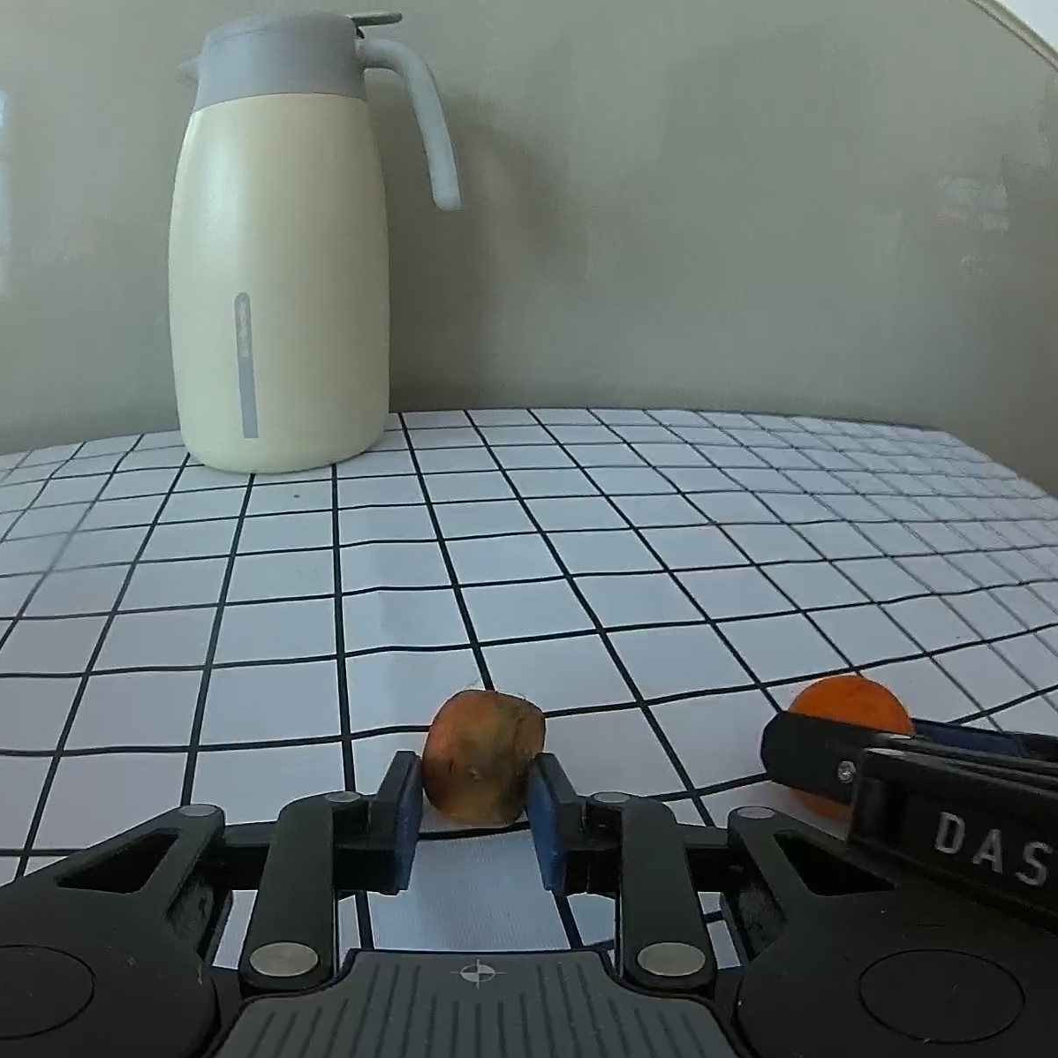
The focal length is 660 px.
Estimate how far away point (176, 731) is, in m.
0.187
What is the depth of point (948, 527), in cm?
35.0
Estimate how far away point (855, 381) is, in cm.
53.8
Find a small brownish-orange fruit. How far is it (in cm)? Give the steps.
Position in the image: (486, 735)
Edge pixels: (462, 823), (498, 692)
Size in pixels = √((498 − 462)² + (823 − 692)²) = 136 px
Real size ≈ 3.0 cm
Depth = focal length × real size ÷ size in pixels = 660 × 3.0 ÷ 136 = 14.6 cm
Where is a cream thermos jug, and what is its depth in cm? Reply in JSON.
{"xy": [280, 268], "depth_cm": 29.6}
